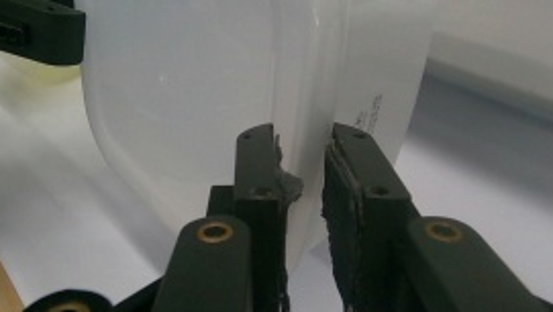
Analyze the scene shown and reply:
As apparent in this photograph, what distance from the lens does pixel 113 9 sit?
0.578 ft

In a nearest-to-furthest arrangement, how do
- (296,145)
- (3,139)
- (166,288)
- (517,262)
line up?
1. (166,288)
2. (296,145)
3. (517,262)
4. (3,139)

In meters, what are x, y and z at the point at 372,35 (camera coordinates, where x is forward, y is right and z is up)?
(0.122, 0.026, 0.033)

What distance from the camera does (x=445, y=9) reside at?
0.852 ft

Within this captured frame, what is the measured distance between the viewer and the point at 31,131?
318mm

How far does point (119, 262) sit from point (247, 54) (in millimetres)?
159

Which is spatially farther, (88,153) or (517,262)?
(88,153)

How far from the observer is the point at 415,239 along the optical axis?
2.73 inches

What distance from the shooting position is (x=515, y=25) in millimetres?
238

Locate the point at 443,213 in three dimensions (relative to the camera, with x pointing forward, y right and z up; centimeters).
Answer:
(20.8, 7.7, -2.6)

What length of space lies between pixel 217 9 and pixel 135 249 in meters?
0.154

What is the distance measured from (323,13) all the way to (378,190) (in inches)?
1.59

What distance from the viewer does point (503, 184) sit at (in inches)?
8.19

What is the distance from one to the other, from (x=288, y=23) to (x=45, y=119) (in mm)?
281

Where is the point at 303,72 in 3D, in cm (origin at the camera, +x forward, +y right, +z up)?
(10.0, 0.6, 1.9)

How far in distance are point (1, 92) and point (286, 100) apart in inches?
13.49

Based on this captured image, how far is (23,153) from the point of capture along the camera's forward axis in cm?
30.6

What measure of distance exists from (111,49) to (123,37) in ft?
0.040

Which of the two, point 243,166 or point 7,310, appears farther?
point 7,310

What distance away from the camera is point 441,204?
0.690 feet

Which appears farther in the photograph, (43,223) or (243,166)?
(43,223)

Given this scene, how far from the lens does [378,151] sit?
93 millimetres

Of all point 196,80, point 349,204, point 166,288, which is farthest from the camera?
point 196,80
